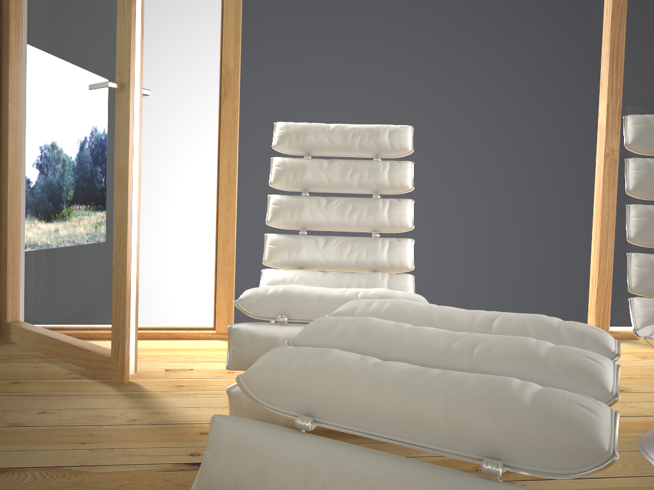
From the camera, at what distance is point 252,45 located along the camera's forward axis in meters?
2.58

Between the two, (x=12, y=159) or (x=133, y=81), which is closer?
(x=133, y=81)

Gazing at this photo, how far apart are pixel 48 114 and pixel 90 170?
376 mm

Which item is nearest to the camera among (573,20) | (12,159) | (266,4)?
(12,159)

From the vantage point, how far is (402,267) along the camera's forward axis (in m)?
2.10

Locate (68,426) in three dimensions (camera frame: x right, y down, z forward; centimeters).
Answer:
(-71, 55, 156)

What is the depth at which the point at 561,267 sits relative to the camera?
2.84 meters

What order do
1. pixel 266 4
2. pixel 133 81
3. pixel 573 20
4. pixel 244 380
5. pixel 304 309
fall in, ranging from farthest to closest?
pixel 573 20 > pixel 266 4 > pixel 133 81 > pixel 304 309 > pixel 244 380

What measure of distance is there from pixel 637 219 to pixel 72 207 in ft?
6.36

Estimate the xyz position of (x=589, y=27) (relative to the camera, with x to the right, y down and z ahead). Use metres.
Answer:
(1.30, -0.99, 2.80)

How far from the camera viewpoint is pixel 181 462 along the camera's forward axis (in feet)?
4.49

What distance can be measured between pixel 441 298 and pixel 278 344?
4.74 feet

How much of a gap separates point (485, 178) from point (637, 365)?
3.45ft

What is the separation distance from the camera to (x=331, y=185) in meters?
2.21

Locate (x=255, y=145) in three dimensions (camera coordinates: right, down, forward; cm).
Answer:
(-33, -38, 260)

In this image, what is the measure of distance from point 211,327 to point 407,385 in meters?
1.95

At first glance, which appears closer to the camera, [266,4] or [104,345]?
[104,345]

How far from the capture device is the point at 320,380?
874mm

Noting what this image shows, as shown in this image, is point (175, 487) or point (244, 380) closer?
point (244, 380)

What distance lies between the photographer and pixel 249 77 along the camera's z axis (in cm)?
259

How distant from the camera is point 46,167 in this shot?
7.27 feet

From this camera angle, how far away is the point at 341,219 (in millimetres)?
2147

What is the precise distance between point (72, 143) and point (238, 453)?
1653 millimetres
